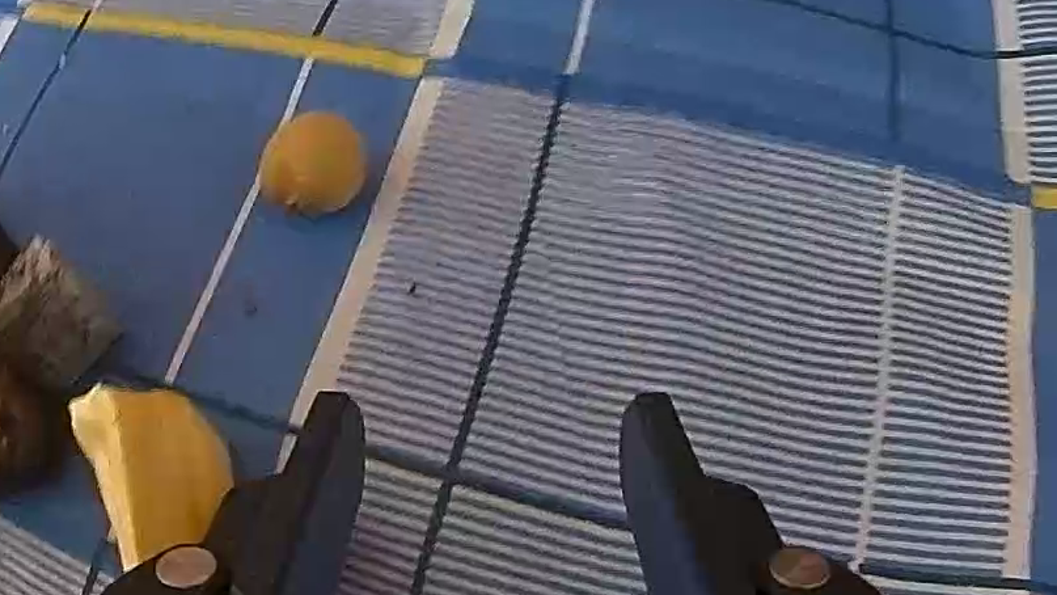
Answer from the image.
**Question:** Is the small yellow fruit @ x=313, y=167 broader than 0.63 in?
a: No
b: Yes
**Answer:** b

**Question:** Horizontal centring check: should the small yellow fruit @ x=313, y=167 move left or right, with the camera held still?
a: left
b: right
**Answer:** b

